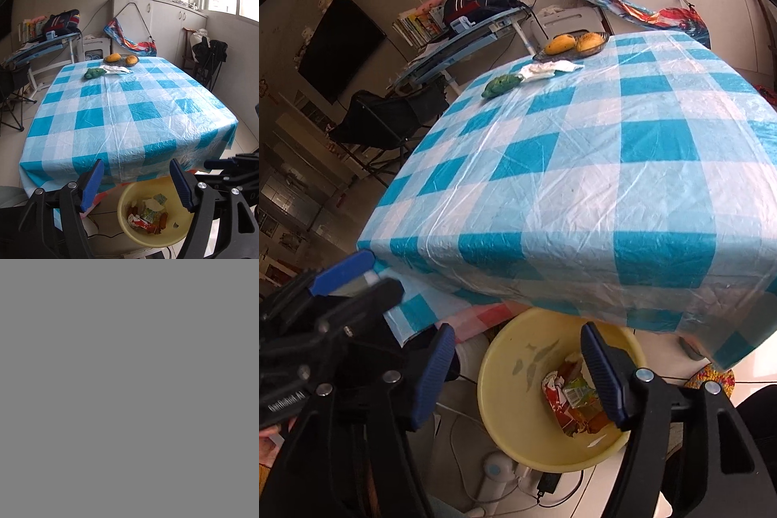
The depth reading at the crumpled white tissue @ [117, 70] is 0.373 metres.
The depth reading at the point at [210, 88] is 1.205 metres.
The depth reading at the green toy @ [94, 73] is 0.332 metres.
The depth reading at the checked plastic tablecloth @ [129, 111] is 0.241 metres.
